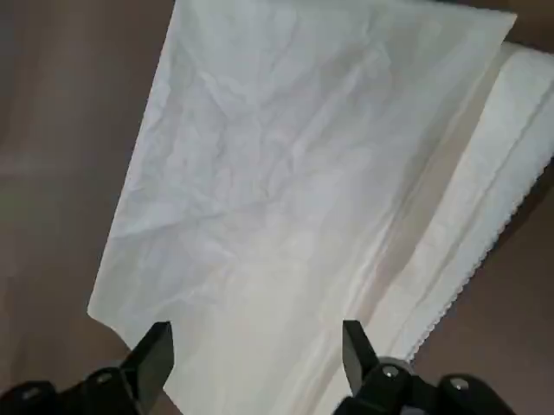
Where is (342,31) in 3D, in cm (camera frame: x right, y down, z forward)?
(5.3, -14.6, 27.4)

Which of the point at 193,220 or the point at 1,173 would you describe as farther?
the point at 1,173

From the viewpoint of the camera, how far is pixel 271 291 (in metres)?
0.323

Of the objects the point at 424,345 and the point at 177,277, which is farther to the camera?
the point at 177,277

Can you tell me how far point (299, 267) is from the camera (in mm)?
306

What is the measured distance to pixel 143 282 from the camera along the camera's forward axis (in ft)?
1.408

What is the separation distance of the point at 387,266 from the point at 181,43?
0.321 meters

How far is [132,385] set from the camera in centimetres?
10.7

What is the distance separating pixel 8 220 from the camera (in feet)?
2.121

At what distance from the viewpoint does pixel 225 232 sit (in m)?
0.352

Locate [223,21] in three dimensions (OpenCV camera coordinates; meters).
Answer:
(-0.055, -0.192, 0.339)

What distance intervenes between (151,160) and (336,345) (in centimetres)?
29.6

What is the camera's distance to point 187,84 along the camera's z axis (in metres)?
0.372

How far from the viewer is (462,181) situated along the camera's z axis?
23.2cm

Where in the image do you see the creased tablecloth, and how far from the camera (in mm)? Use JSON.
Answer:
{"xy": [293, 173], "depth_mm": 306}

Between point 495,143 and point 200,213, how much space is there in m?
0.279

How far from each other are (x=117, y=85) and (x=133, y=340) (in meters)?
0.340
